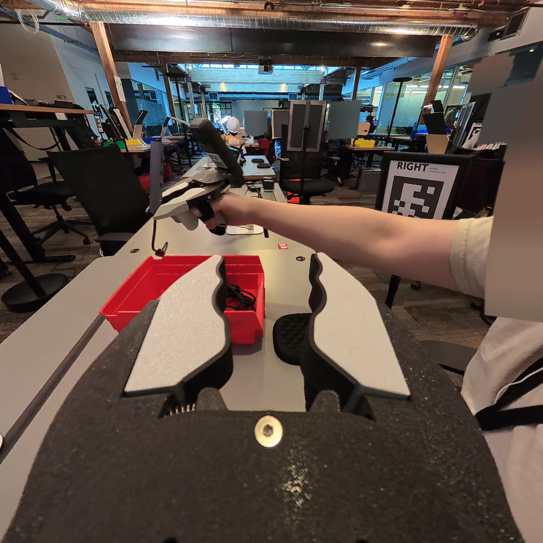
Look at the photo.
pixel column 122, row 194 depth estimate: 137.3 cm
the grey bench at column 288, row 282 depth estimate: 66.9 cm
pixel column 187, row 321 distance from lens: 8.1 cm
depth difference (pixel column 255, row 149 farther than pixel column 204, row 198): 361.7 cm
